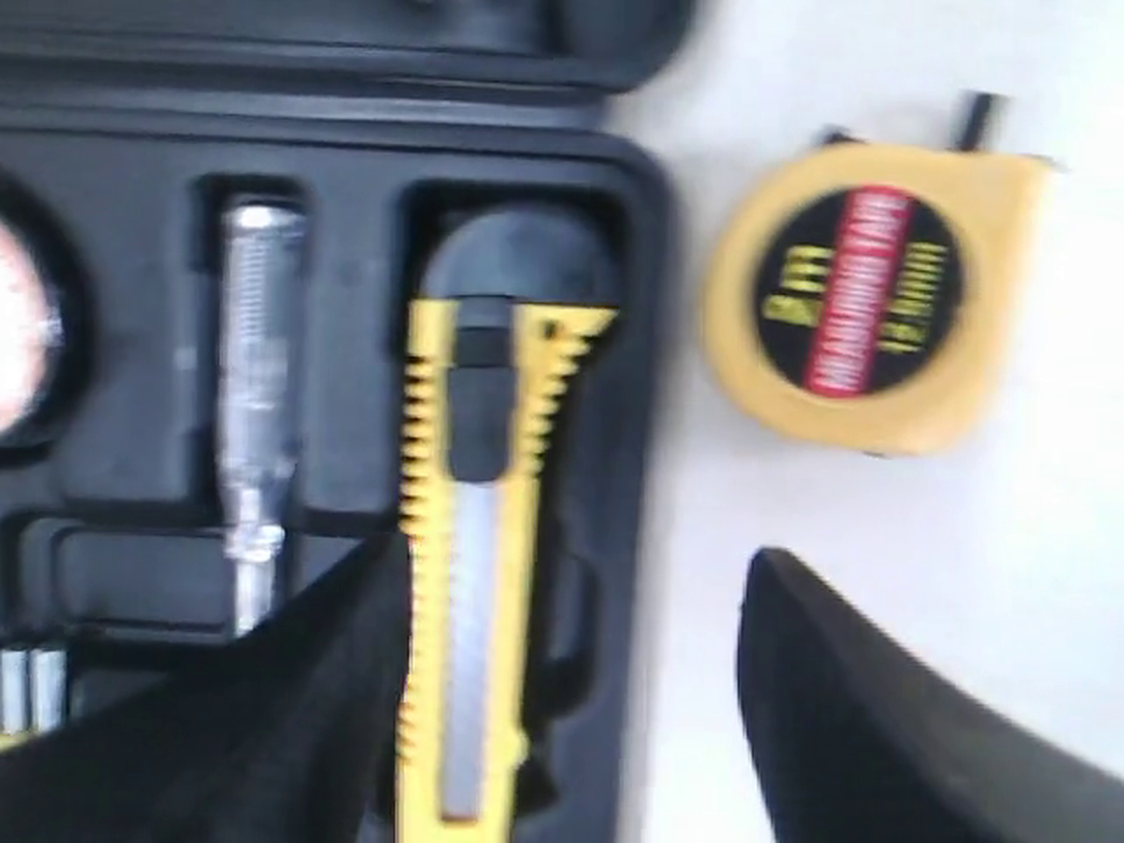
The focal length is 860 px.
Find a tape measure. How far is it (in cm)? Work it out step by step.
Location: (864, 280)
Edges: (823, 441), (898, 145)
Size in the image = sqrt((898 - 823)^2 + (441 - 145)^2) = 305 px
True size ≈ 5.7 cm
Distance = focal length * true size / size in the image = 860 * 5.7 / 305 = 16.1 cm
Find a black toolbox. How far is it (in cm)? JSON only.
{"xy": [408, 115], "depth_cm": 15.8}
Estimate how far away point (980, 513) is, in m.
0.193
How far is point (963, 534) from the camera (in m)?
0.194
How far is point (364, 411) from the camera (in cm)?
17.1
